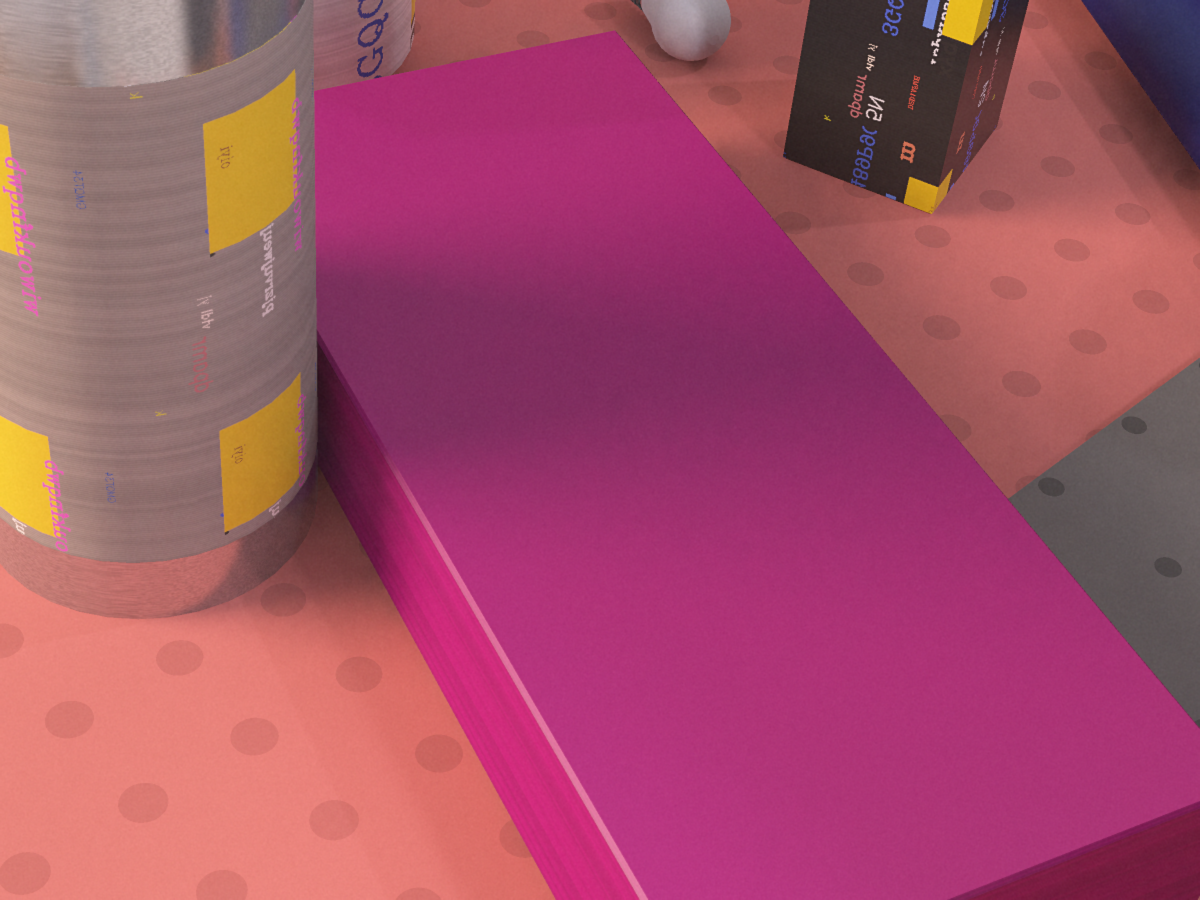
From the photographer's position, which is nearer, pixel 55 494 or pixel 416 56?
pixel 55 494

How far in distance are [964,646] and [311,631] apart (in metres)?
0.12

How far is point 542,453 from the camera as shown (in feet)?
1.26

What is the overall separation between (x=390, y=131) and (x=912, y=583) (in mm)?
154

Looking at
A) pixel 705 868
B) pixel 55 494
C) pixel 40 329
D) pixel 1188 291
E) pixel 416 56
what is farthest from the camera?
pixel 416 56

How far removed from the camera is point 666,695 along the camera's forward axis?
0.35 m

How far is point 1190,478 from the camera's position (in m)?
0.44

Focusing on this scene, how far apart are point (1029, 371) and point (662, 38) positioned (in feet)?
0.43

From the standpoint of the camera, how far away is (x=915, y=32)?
0.47m

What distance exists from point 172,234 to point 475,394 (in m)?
0.08

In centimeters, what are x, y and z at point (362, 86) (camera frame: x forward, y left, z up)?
(46.0, 5.0, 7.7)

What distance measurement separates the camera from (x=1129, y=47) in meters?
0.53

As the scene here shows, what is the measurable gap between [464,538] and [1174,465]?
0.524 feet

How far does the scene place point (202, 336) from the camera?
35.2 cm

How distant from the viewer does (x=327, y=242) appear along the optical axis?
421 millimetres

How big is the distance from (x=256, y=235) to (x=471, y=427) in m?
0.06

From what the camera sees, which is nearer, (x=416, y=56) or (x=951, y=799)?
(x=951, y=799)

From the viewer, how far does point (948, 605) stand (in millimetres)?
365

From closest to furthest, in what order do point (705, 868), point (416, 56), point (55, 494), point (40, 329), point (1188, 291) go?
point (705, 868), point (40, 329), point (55, 494), point (1188, 291), point (416, 56)

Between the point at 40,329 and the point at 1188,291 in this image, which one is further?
the point at 1188,291

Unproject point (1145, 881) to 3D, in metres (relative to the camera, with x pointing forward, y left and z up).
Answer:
(0.349, -0.088, -0.070)

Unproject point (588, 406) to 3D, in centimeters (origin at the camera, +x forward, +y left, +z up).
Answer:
(39.4, 0.2, 0.8)

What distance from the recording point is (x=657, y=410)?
1.294 feet
